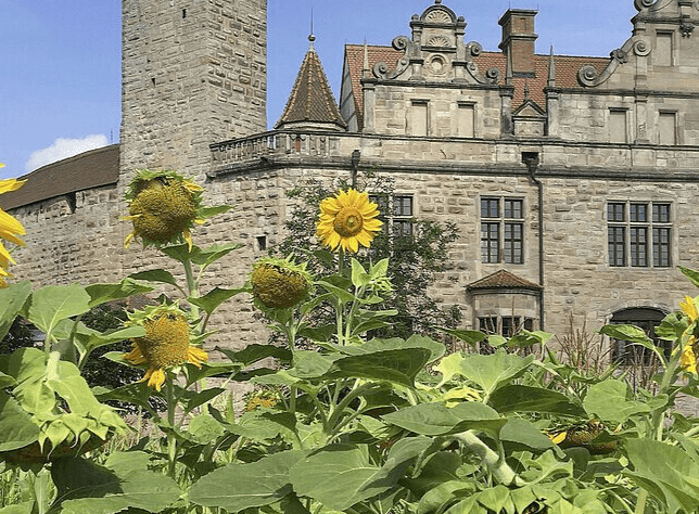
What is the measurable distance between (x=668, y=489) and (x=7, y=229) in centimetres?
94

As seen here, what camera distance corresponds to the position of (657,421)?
1851 millimetres

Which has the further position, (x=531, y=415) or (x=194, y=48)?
(x=194, y=48)

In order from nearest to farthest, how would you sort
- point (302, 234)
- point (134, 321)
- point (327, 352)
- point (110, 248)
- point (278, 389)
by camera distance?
point (327, 352) < point (134, 321) < point (278, 389) < point (302, 234) < point (110, 248)

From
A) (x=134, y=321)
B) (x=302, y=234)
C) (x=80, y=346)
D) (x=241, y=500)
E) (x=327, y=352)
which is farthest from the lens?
(x=302, y=234)

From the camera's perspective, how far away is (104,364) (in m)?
12.7

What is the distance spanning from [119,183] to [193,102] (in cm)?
278

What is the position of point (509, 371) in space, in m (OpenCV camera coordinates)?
(0.23, 0.17, 1.41)

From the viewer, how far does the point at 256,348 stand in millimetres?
2206

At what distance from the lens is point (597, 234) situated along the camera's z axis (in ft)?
70.9

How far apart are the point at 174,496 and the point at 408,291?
1868 cm

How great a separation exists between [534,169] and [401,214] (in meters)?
3.19

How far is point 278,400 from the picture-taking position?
2639 mm

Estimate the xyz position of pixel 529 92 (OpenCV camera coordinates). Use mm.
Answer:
(4487, -4119, 23985)

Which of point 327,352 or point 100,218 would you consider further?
point 100,218

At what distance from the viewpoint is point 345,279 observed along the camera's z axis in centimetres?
266

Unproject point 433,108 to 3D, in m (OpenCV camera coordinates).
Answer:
(1.88, -3.32, 21.38)

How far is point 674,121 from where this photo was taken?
22444mm

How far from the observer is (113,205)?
23.6 m

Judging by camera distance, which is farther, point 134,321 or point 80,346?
point 134,321

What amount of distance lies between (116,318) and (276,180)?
1779cm

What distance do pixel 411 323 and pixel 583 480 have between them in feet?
60.3

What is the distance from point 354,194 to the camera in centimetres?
347
